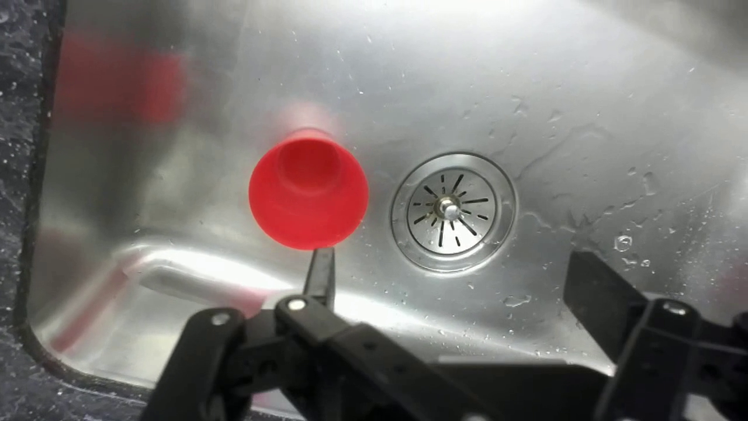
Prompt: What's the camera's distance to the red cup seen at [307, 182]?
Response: Looks like 35.4 centimeters.

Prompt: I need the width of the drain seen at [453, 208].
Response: The drain seen at [453, 208]: about 10.9 centimeters.

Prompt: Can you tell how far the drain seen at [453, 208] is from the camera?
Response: It's 37.8 centimeters away.

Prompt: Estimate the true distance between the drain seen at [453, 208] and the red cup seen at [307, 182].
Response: ~12.9 centimeters

